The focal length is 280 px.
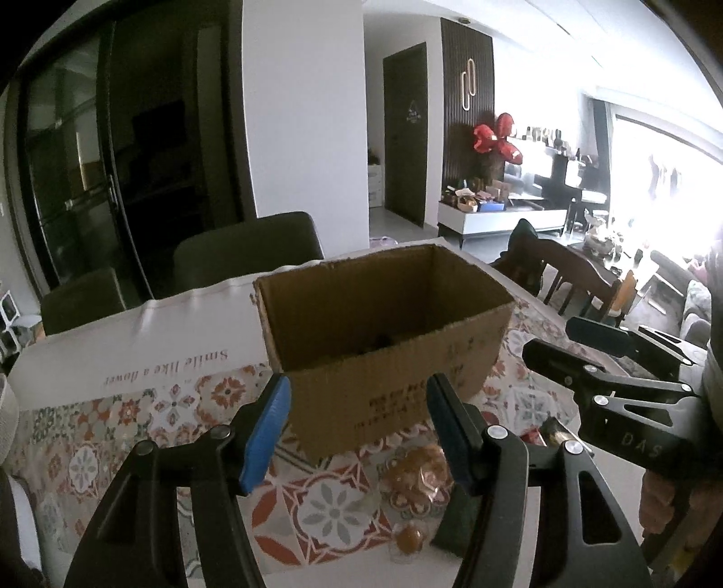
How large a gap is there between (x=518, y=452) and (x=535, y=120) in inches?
147.67

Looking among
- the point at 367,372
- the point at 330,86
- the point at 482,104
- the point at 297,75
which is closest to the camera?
the point at 367,372

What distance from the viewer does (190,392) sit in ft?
1.110

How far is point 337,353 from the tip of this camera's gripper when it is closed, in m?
0.252

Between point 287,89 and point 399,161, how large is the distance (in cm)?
230.2

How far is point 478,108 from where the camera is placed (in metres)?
1.988

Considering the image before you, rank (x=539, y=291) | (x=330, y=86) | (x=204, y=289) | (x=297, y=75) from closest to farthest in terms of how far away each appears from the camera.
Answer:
(x=204, y=289) → (x=539, y=291) → (x=297, y=75) → (x=330, y=86)

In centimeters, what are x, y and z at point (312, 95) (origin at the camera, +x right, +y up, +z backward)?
(-21.4, 99.1, -100.9)

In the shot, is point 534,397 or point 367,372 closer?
point 367,372

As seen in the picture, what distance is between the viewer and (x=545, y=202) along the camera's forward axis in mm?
2747

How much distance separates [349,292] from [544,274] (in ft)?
2.293

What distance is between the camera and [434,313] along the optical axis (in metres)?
0.389

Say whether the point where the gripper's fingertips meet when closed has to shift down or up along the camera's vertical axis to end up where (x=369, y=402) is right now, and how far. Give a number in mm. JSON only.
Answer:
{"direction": "down", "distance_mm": 46}

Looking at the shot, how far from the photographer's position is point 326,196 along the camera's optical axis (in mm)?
1329

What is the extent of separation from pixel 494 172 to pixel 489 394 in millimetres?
2728

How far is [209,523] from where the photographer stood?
0.041 metres

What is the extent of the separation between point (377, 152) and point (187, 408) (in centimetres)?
371.5

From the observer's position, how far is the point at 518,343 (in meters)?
0.400

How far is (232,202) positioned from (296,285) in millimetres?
1242

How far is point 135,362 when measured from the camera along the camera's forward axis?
0.378m

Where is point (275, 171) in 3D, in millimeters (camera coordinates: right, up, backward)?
(-389, 639, -1159)

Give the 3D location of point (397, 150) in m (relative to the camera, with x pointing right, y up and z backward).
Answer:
(0.479, 1.882, -2.933)

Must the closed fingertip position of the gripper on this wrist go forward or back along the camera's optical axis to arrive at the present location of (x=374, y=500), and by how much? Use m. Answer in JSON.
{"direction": "forward", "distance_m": 0.098}

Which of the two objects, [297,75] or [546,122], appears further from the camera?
[546,122]

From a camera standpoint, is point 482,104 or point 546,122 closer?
point 482,104

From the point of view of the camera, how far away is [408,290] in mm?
367

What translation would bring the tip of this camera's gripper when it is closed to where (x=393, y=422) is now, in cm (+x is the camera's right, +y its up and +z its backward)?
(3.7, -8.5, -13.9)
